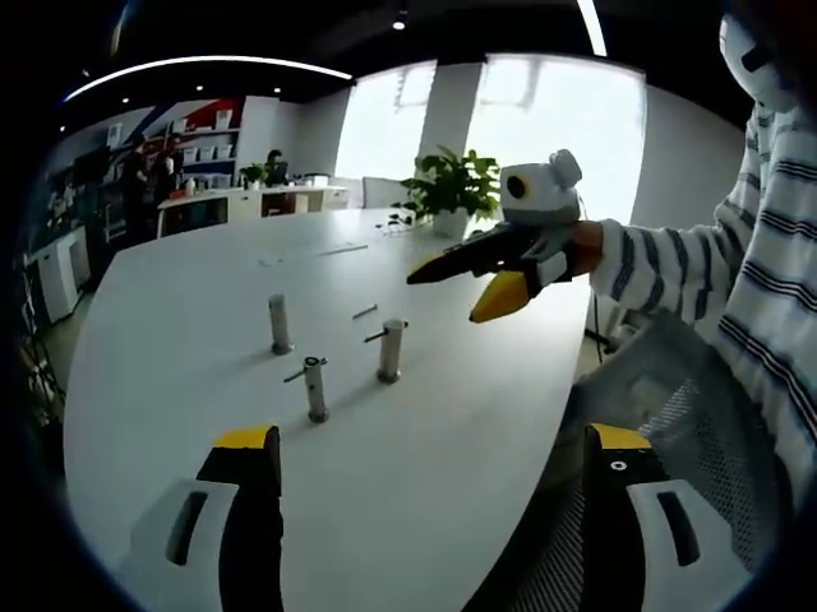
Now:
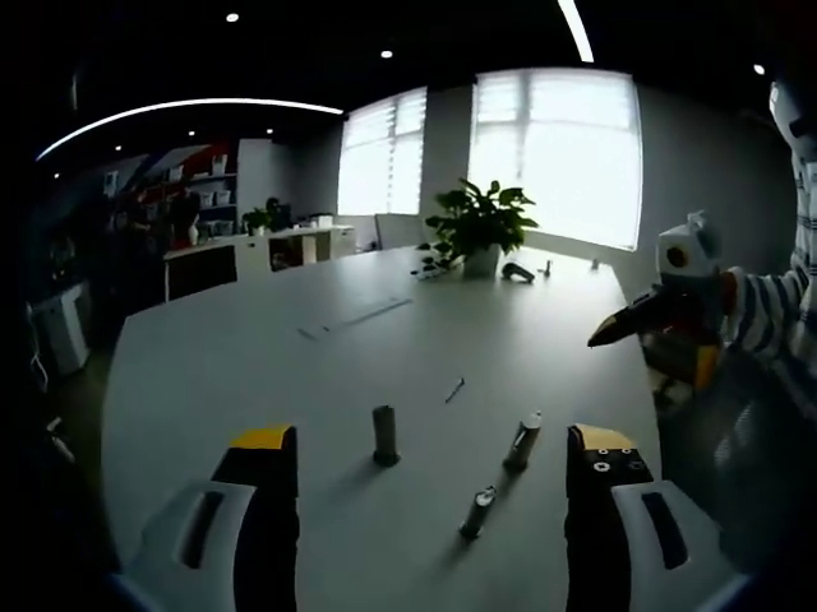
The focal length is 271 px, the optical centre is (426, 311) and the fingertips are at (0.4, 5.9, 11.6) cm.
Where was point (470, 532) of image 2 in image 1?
[317, 415]
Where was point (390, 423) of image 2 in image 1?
[280, 317]
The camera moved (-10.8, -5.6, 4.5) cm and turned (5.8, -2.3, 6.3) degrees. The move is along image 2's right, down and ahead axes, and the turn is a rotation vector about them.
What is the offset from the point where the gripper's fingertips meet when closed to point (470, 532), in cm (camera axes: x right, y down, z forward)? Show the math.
Match in image 1: (317, 415)
Lens distortion: too large to triangulate
Estimated depth ≈ 15.6 cm
Right of the camera ≈ 3.4 cm
Down from the camera ≈ 17.1 cm
From the fingertips = (right, down, depth) − fingertips = (3.4, 17.1, 15.6) − (0.4, 5.9, 11.6) = (3.0, 11.2, 4.0) cm
Is that point where the fingertips would close? no
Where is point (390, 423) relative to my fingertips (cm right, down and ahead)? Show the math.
Match in image 1: (280, 317)
Lens distortion: too large to triangulate
Estimated depth ≈ 21.6 cm
Right of the camera ≈ -3.1 cm
Down from the camera ≈ 9.5 cm
From the fingertips = (right, down, depth) − fingertips = (-3.1, 9.5, 21.6) − (0.4, 5.9, 11.6) = (-3.5, 3.6, 10.0) cm
Is that point where the fingertips would close? no
